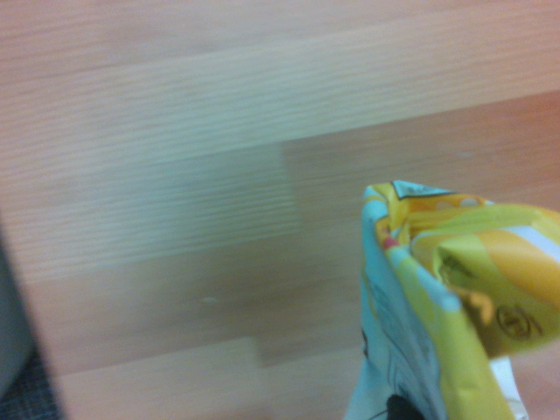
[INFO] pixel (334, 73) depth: 19.5 centimeters
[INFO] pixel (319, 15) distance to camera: 19.3 centimeters
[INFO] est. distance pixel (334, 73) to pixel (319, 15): 2.2 centimeters
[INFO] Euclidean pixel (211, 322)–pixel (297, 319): 3.2 centimeters
